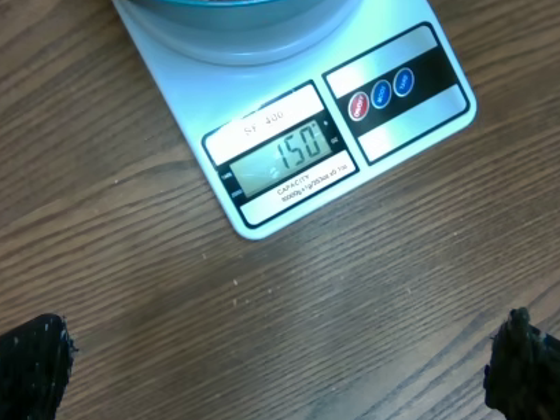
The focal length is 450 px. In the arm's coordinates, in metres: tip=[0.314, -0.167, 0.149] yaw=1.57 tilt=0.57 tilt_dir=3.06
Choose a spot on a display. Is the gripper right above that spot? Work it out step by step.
Display: pixel (297, 148)
Where the gripper would land: (272, 276)
Error right in the image ≈ 0.013 m
Error up in the image ≈ 0.069 m
Image right, in the arm's axes = (cos(yaw), sin(yaw)) = (cos(1.57), sin(1.57)) = (0.001, 1.000)
Image up, in the arm's axes = (-sin(yaw), cos(yaw)) = (-1.000, 0.001)
Move = error right × image right + error up × image up = 0.013 × (0.001, 1.000) + 0.069 × (-1.000, 0.001) = (-0.069, 0.013) m
Target = tip + move = (0.314, -0.167) + (-0.069, 0.013) = (0.245, -0.154) m
Distance to move = √((-0.069)² + 0.013²) = 0.070 m
Lined up (within 0.02 m)? 0.070 ≥ 0.02, so no
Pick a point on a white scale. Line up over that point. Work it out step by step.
White scale: pixel (304, 113)
Where the gripper would land: (272, 276)
Error right in the image ≈ 0.016 m
Error up in the image ≈ 0.087 m
Image right, in the arm's axes = (cos(yaw), sin(yaw)) = (cos(1.57), sin(1.57)) = (0.001, 1.000)
Image up, in the arm's axes = (-sin(yaw), cos(yaw)) = (-1.000, 0.001)
Move = error right × image right + error up × image up = 0.016 × (0.001, 1.000) + 0.087 × (-1.000, 0.001) = (-0.087, 0.016) m
Target = tip + move = (0.314, -0.167) + (-0.087, 0.016) = (0.227, -0.151) m
Distance to move = √((-0.087)² + 0.016²) = 0.088 m
Lined up to begin with (within 0.02 m)? 0.088 ≥ 0.02, so no
